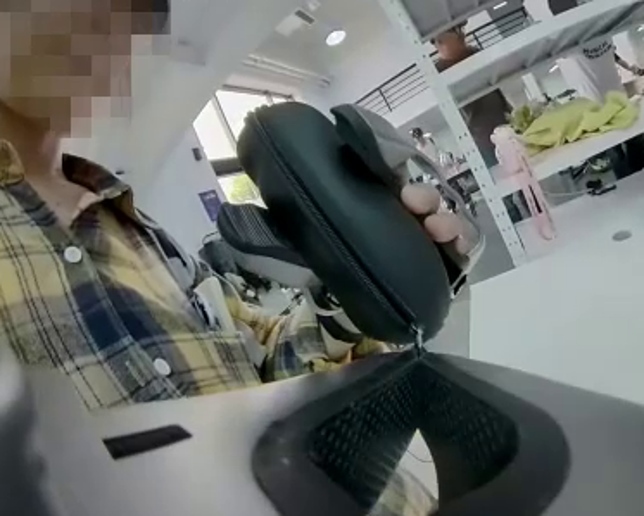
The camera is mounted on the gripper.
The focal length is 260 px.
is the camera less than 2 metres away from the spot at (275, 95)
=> No.
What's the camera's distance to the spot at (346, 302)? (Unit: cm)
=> About 12.3 centimetres.
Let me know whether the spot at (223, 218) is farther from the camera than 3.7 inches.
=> Yes.
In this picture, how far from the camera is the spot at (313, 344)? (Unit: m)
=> About 0.324 metres.
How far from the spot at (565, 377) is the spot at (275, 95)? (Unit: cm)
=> About 682.3 centimetres.
